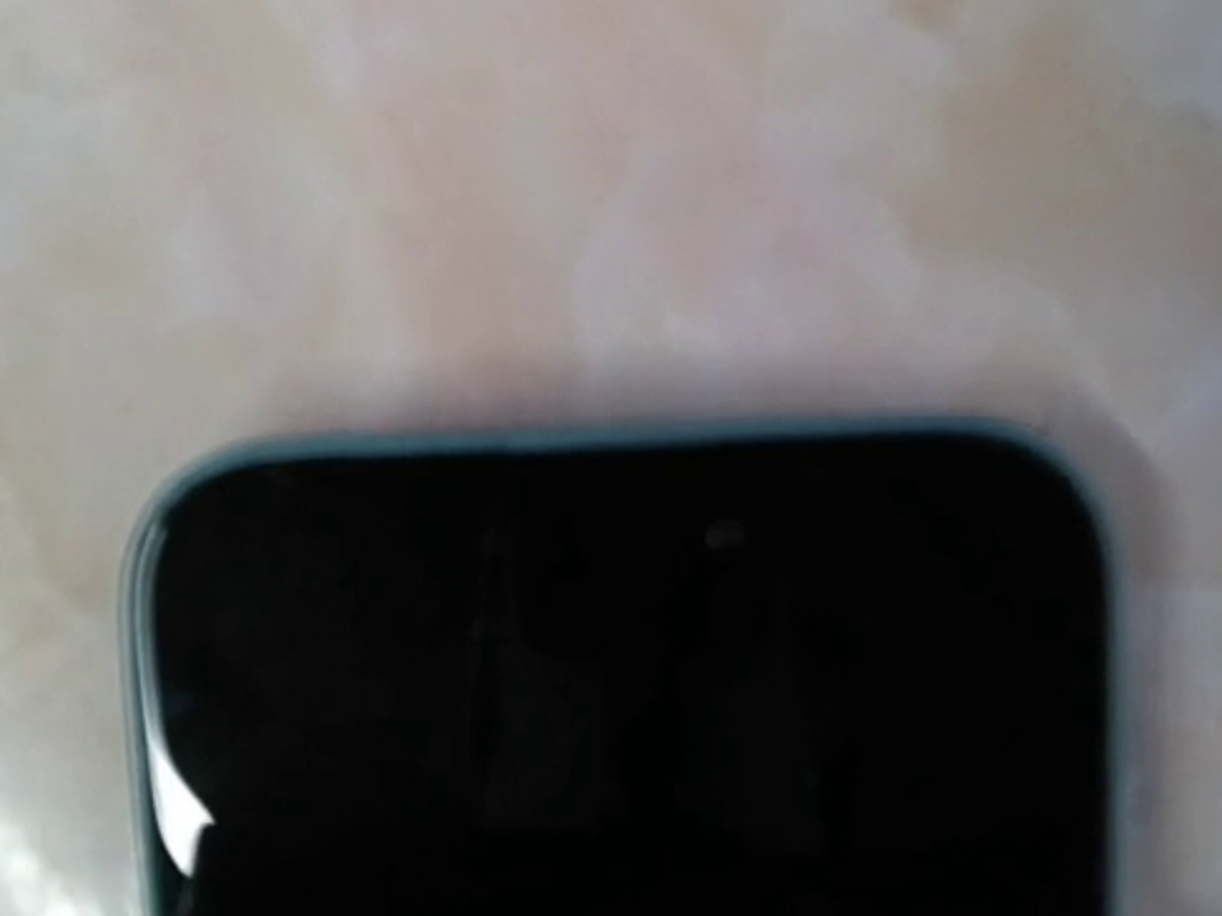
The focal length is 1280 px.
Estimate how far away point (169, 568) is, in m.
0.090
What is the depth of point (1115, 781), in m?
0.095
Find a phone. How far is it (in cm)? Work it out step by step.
Location: (698, 708)
Endpoints: (131, 711), (1110, 708)
Apparent size = √((1110 - 131)² + (711 - 708)²) = 979 px
Physical size ≈ 7.4 cm
Depth = focal length · physical size / apparent size = 1280 · 7.4 / 979 = 9.7 cm
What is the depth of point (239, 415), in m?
0.097
